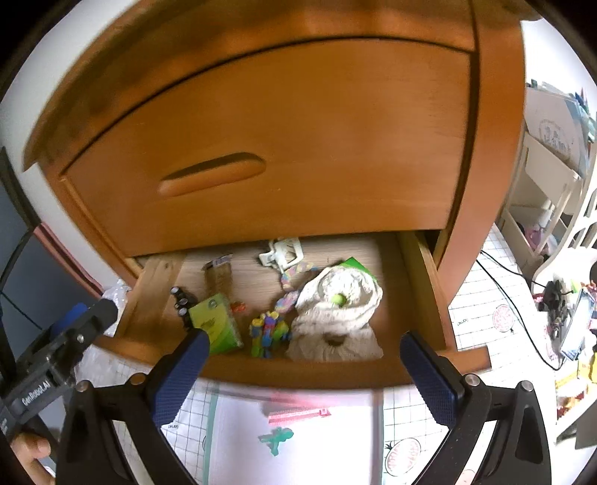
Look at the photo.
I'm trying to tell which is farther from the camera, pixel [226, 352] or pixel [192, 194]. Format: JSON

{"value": "pixel [226, 352]"}

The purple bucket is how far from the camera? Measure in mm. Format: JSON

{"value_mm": null}

